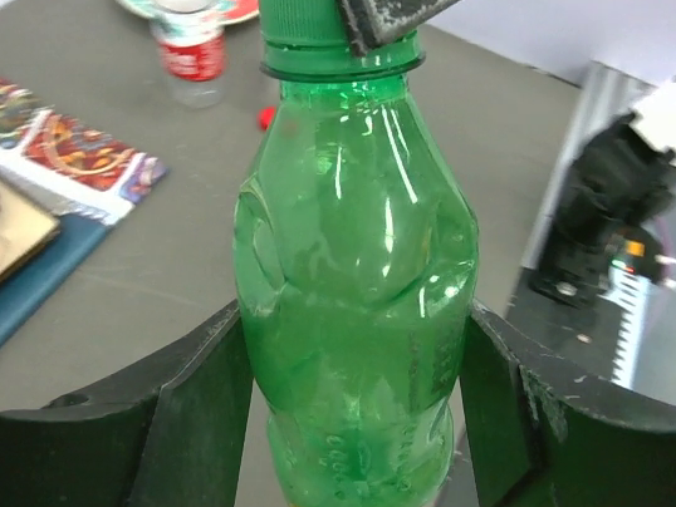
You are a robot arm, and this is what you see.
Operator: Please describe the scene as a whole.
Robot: A dented, translucent green bottle with a green cap is held upright in the foreground by dark gripper jaws. Behind it, on a grey surface, are a clear container with a red label, part of a plate and some colourful printed material. Blurred black equipment stands at the right beside a metallic strip.
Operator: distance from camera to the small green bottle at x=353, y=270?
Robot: Approximately 104 mm
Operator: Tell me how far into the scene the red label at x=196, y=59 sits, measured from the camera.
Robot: Approximately 502 mm
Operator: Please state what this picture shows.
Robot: The picture shows a translucent green plastic bottle held between the dark jaws of a gripper above a grey surface.
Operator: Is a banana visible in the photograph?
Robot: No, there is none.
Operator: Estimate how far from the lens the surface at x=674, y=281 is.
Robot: Approximately 509 mm
